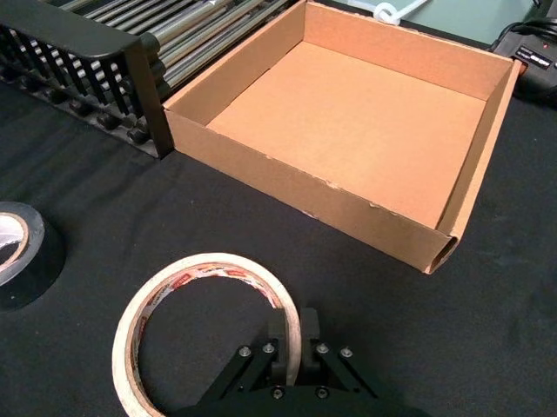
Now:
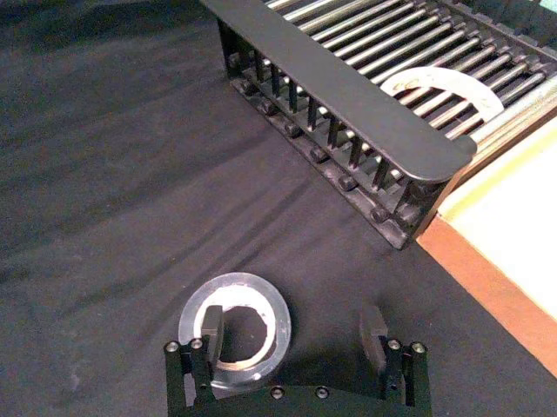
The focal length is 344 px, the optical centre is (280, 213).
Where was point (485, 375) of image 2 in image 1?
[236, 221]
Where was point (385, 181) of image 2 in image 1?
[127, 103]
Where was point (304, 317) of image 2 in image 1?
[76, 230]
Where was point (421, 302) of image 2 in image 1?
[182, 189]
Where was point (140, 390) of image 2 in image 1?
out of view
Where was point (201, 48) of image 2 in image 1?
out of view
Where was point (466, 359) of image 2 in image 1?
[221, 215]
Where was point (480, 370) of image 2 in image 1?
[233, 219]
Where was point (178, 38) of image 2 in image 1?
out of view
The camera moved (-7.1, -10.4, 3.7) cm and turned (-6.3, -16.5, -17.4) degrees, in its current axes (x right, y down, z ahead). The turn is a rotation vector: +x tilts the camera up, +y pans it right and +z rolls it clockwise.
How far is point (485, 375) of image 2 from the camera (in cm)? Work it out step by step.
Same point in image 1: (236, 221)
Lens distortion: small
Without the rotation = (236, 221) rotated by (6.3, 16.5, 17.4) degrees = (340, 185)
Disparity in y = 185 - 375 = -190 px
Pixels from centre = 185 - 213 = -28 px
Depth = (focal length · move down - pixels from centre · move ahead) / disparity = (344 · (-10.4) - (-28) · 3.7) / (-190) = (-3577.6 - (-103.6)) / (-190) = -3474 / (-190) = 18.3 cm
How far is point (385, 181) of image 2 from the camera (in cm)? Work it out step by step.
Same point in image 1: (127, 103)
Lens distortion: small
Without the rotation = (127, 103) rotated by (6.3, 16.5, 17.4) degrees = (273, 43)
Disparity in y = 43 - 181 = -138 px
Pixels from centre = 43 - 213 = -170 px
Depth = (focal length · move down - pixels from centre · move ahead) / disparity = (344 · (-10.4) - (-170) · 3.7) / (-138) = (-3577.6 - (-629)) / (-138) = -2948.6 / (-138) = 21.4 cm
